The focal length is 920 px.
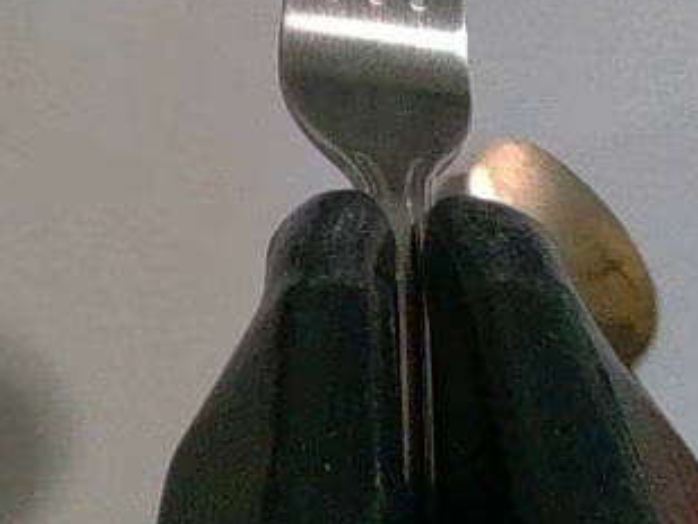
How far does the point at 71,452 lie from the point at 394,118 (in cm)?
8.9

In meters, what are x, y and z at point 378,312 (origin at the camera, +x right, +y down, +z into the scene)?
(0.002, 0.004, 0.076)

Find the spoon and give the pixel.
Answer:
(572,247)

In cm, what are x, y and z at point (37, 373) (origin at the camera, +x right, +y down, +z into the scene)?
(-5.9, 2.1, 17.4)

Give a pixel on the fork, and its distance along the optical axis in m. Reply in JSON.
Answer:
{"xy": [380, 21], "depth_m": 0.124}

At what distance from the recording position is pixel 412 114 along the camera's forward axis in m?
0.117

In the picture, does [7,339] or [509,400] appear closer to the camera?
[509,400]

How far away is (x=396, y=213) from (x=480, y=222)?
0.022 metres

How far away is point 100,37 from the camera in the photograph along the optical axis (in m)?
0.251

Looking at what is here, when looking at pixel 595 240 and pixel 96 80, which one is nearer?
pixel 595 240

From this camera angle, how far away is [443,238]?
0.087 meters

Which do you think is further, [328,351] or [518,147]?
[518,147]

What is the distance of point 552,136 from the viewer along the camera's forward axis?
0.796 feet

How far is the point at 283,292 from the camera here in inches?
3.07

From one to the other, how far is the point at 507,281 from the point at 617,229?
139mm

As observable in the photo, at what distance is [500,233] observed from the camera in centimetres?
8.4

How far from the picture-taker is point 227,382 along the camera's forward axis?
0.240 ft

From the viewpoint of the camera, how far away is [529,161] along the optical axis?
21.8 centimetres

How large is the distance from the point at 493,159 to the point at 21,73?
0.410ft
